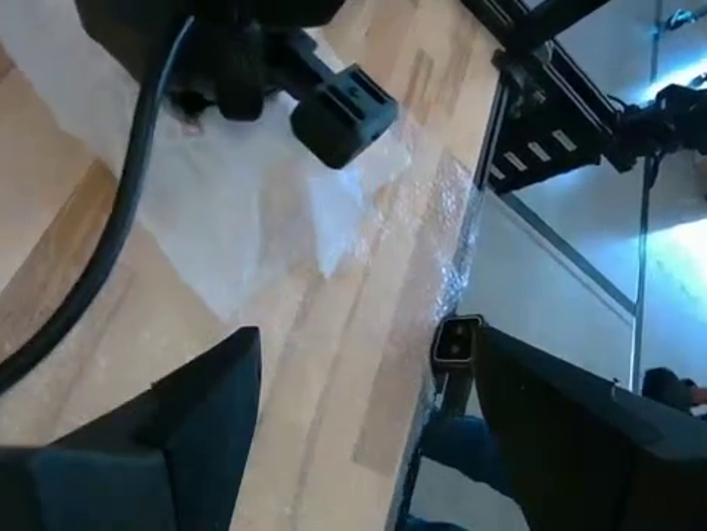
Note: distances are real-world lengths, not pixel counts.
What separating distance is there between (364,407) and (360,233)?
0.485 ft

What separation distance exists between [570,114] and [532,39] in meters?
0.13

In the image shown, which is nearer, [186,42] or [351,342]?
[186,42]

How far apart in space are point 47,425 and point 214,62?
0.22 metres

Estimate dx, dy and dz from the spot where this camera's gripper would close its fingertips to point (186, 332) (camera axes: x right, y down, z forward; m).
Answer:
(-0.118, 0.025, 0.208)

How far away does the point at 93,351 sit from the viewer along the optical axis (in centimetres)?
28.2

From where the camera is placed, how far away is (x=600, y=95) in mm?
683

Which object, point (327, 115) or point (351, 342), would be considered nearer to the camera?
point (327, 115)

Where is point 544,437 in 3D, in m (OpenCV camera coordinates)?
(0.031, 0.028, 0.079)

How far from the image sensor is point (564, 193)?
2267 millimetres

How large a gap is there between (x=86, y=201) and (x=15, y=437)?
0.14 metres

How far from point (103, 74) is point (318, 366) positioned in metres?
0.26

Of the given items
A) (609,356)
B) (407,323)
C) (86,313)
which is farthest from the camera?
(609,356)

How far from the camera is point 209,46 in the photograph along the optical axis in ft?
0.66

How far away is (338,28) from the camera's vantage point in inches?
18.11

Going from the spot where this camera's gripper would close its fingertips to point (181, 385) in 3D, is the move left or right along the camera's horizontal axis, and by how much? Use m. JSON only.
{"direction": "left", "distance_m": 0.031}

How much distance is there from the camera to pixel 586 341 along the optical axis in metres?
2.10

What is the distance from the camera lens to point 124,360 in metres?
0.29

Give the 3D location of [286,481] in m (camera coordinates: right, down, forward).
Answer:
(-0.048, 0.154, 0.337)

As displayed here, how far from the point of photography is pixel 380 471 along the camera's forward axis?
1.266ft

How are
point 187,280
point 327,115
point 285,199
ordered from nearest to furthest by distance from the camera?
point 327,115
point 187,280
point 285,199

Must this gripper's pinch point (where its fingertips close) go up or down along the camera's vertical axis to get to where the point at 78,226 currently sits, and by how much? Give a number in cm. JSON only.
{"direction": "up", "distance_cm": 4.5}

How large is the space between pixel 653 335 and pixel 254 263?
8.585ft

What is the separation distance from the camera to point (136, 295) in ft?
0.99

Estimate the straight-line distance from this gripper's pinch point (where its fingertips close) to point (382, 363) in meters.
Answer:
0.31

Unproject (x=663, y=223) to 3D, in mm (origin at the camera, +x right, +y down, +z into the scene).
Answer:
(1733, -235, 2754)

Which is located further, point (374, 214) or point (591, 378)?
point (374, 214)
